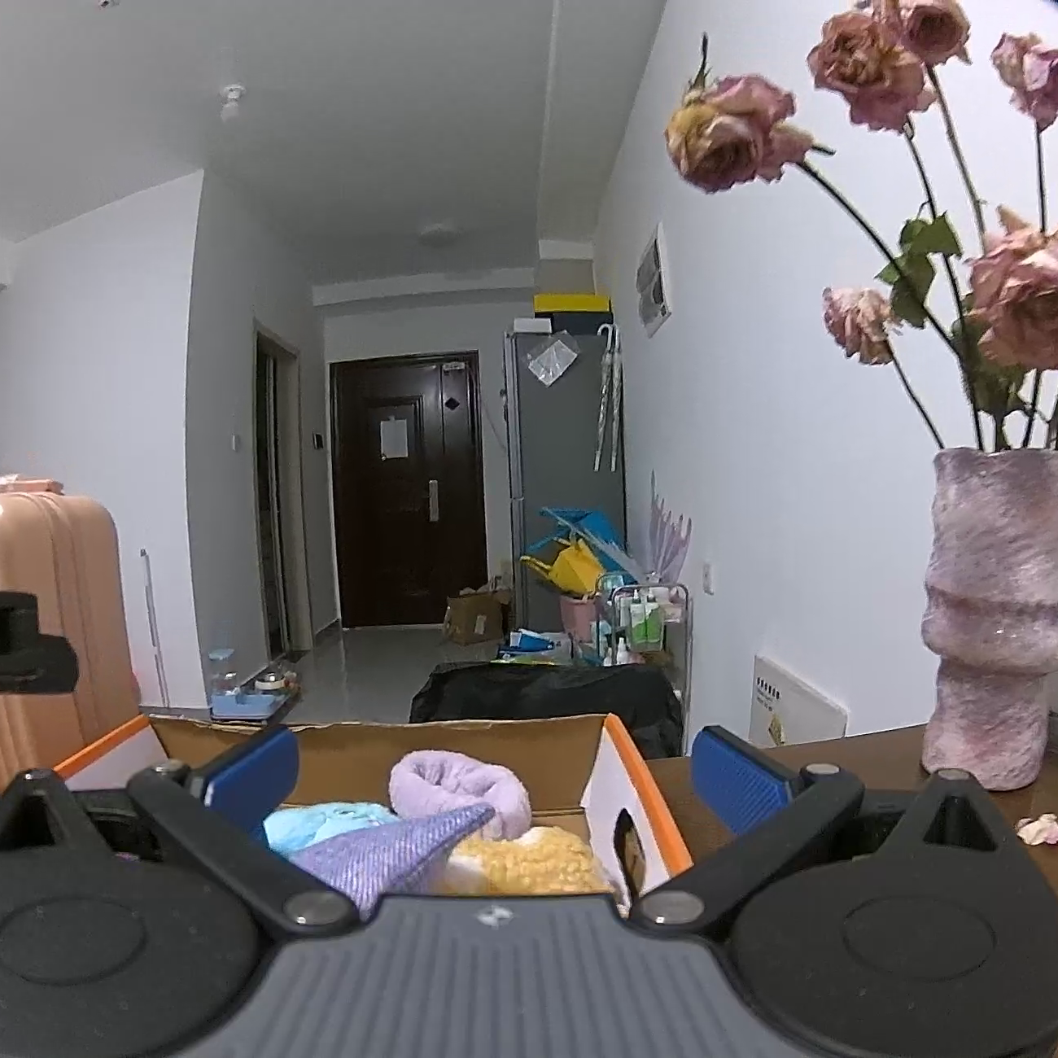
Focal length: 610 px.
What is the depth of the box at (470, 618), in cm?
412.5
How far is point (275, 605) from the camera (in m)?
3.546
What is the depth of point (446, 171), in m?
2.625
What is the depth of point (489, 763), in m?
0.372
